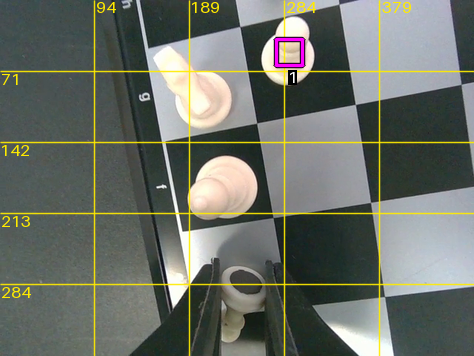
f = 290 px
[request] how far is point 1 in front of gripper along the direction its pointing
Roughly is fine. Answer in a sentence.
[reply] In the gripper's forward direction, the gap from the tips to point 1 measures 1 centimeter.
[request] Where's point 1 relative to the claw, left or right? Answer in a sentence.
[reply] The lateral correction needed for point 1 is to the right.
